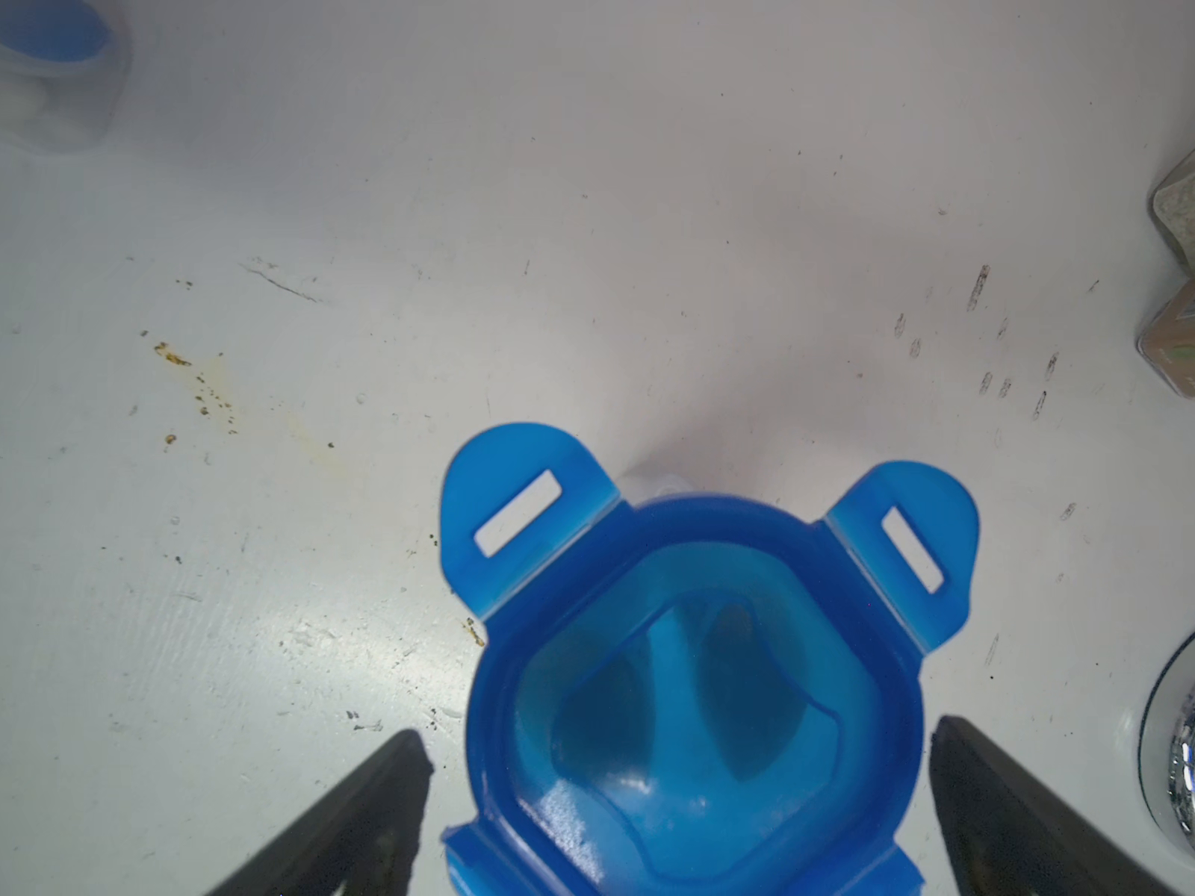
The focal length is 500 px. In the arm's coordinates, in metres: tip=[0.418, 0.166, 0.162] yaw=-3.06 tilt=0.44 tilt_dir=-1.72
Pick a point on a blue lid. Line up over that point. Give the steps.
Blue lid: at (696, 717)
Going straight down, the gripper lands at: (649, 732)
Error right in the image: about 0.010 m
Error up in the image: about 0.003 m
Image right, in the arm's axes = (cos(yaw), sin(yaw)) = (cos(-3.06), sin(-3.06)) = (-0.997, -0.082)
Image up, in the arm's axes = (-sin(yaw), cos(yaw)) = (0.082, -0.997)
Move = error right * image right + error up * image up = 0.010 * (-0.997, -0.082) + 0.003 * (0.082, -0.997) = (-0.010, -0.004) m
New position = tip + move = (0.418, 0.166) + (-0.010, -0.004) = (0.408, 0.162) m
Distance to move = sqrt((-0.010)^2 + (-0.004)^2) = 0.011 m
Already lined up (within 0.02 m)? 0.011 < 0.02, so yes
